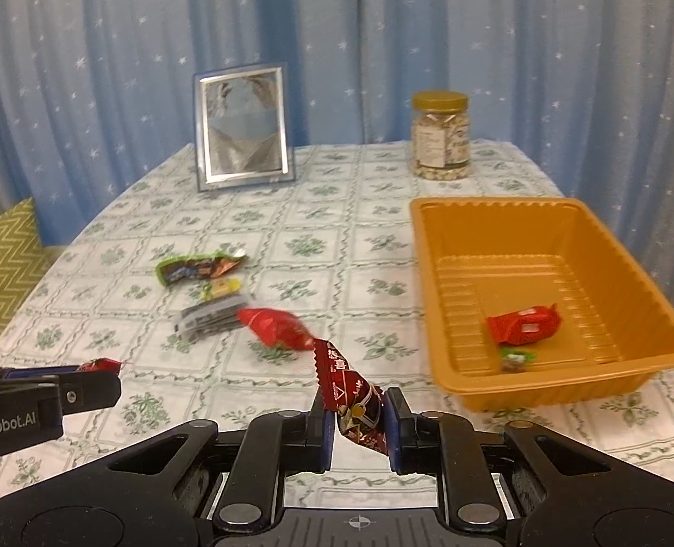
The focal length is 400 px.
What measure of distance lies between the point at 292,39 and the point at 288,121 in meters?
0.339

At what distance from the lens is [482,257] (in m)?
0.452

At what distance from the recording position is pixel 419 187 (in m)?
0.625

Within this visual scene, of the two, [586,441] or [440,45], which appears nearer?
[586,441]

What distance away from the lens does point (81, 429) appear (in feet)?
0.968

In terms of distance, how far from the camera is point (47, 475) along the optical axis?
25.3cm

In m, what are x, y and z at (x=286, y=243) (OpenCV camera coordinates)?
(-0.065, -0.039, 0.520)

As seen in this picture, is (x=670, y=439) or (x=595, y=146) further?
(x=595, y=146)

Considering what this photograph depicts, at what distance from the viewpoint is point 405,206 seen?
1.868ft

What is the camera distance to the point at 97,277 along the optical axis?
1.665ft

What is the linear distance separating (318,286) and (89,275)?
1.146 feet

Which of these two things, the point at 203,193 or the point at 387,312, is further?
the point at 203,193

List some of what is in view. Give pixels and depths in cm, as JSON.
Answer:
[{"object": "orange tray", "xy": [550, 228], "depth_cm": 43.2}, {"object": "red packet", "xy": [523, 326], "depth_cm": 31.9}, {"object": "dark red wrapper", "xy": [352, 396], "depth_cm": 12.2}, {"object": "small green-wrapped sweet", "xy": [516, 358], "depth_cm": 29.9}]

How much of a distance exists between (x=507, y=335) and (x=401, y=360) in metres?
0.093

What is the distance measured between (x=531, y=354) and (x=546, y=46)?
82.9 centimetres

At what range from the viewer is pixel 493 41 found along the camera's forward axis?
2.370 feet

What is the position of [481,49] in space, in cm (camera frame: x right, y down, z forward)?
(30.4, -49.1, 74.5)

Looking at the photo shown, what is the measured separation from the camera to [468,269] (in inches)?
17.11
